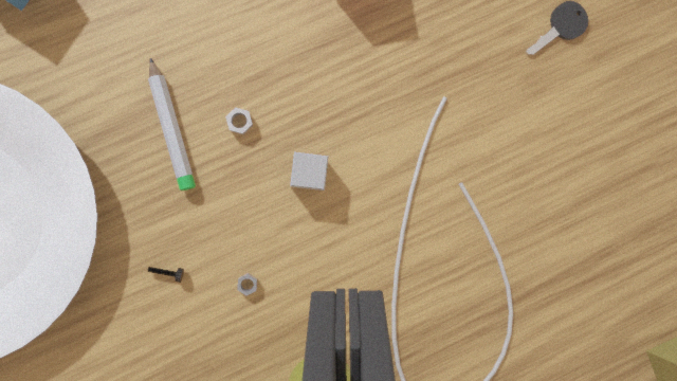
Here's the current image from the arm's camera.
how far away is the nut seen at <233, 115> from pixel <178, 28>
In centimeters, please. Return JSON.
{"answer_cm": 7.3}
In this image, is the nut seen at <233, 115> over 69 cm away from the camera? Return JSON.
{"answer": false}
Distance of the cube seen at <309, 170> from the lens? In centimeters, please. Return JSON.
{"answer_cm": 32.5}
